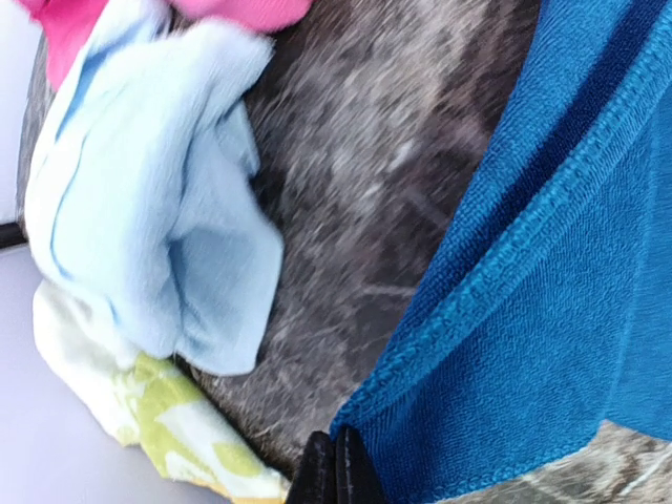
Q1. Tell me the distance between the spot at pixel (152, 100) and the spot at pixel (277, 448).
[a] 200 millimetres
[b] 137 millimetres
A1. [a]

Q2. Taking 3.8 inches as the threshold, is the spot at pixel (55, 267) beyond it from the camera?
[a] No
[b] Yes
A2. [b]

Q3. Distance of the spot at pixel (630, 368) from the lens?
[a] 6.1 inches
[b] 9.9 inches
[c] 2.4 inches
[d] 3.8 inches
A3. [d]

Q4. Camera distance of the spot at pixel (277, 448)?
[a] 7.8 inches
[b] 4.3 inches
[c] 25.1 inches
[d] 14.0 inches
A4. [a]

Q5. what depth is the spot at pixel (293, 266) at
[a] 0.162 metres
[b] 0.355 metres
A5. [a]

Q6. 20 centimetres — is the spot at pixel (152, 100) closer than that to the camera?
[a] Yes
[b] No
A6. [a]

